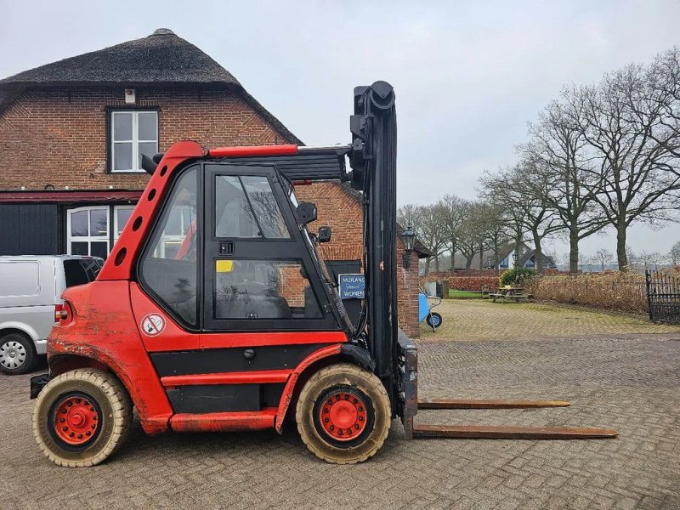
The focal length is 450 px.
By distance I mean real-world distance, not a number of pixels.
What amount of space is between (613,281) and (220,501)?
19.6m

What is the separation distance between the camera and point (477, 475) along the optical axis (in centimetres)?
338

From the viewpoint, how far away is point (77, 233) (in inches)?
450

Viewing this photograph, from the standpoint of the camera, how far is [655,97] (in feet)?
73.7

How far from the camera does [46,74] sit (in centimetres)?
1149

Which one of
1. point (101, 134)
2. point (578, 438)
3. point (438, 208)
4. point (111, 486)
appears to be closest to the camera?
point (111, 486)

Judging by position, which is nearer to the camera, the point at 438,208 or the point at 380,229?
the point at 380,229

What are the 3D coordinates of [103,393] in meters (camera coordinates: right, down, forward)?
(-1.88, 1.10, 3.60)

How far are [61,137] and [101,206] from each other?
2.02m

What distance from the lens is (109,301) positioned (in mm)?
3641

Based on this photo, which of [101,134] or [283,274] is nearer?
[283,274]

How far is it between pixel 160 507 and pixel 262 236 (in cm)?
201

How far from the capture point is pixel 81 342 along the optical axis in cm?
361

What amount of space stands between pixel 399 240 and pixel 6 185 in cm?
987

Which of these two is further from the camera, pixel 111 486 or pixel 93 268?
pixel 93 268

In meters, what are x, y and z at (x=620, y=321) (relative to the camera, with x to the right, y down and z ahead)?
(9.46, 2.25, 15.32)

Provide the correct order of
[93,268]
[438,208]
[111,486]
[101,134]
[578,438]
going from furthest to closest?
[438,208] > [101,134] > [93,268] > [578,438] > [111,486]

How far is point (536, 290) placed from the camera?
26047 mm

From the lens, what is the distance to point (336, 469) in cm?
350

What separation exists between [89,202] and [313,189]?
5.61 metres

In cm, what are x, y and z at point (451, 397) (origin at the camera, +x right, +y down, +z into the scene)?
(145, 185, 589)

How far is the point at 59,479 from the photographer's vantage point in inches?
134

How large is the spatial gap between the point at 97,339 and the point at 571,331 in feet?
43.1
